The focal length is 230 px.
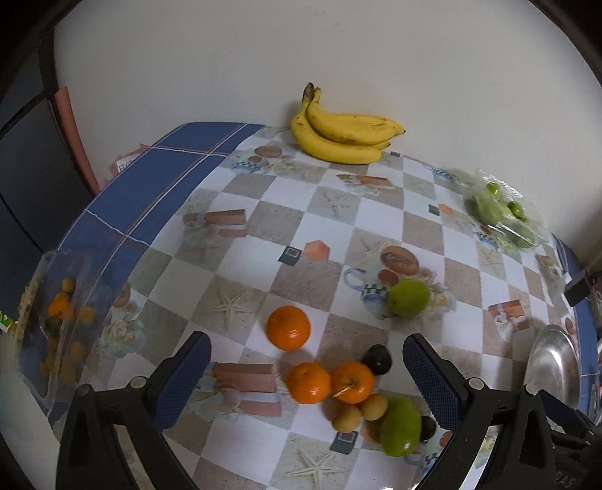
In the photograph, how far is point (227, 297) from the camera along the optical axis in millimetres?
230

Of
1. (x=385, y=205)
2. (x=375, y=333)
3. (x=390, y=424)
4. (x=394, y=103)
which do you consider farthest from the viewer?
(x=394, y=103)

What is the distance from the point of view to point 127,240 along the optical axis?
0.261 m

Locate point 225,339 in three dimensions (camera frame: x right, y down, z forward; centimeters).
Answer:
(-7.7, 7.1, 20.6)

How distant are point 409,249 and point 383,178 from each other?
5.88 inches

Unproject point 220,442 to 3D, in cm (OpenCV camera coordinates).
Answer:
(-7.5, 15.6, 15.0)

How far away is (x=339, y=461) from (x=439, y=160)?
0.529 meters

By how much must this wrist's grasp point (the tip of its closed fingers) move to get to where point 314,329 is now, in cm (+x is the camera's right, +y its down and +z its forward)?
(0.9, 2.7, 8.6)

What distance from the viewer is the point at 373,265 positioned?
10.22 inches

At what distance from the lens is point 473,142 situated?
1.073 feet

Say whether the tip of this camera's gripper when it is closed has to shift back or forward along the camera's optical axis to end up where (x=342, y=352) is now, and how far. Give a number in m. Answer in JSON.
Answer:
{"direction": "forward", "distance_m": 0.075}

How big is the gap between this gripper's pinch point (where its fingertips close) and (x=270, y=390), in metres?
0.096

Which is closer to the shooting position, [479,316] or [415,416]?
[415,416]

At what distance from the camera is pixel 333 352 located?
0.206 m

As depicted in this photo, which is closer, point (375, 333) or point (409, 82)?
point (375, 333)

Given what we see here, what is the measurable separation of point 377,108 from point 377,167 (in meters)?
0.131

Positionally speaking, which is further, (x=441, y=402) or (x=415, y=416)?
(x=415, y=416)

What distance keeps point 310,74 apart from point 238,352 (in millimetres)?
485

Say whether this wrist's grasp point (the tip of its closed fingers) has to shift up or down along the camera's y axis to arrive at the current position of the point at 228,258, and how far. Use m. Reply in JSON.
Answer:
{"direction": "up", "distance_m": 0.043}

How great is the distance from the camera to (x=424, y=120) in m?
0.344

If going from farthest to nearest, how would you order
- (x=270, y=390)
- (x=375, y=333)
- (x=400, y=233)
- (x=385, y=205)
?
(x=385, y=205), (x=400, y=233), (x=375, y=333), (x=270, y=390)

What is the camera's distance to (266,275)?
246mm

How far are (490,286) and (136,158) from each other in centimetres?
72.4

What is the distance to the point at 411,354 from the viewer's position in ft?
0.307

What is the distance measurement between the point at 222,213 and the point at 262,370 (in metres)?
0.206

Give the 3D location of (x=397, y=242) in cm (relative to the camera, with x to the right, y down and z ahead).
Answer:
(11.8, -2.9, 27.9)

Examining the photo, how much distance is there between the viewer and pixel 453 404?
0.057 meters
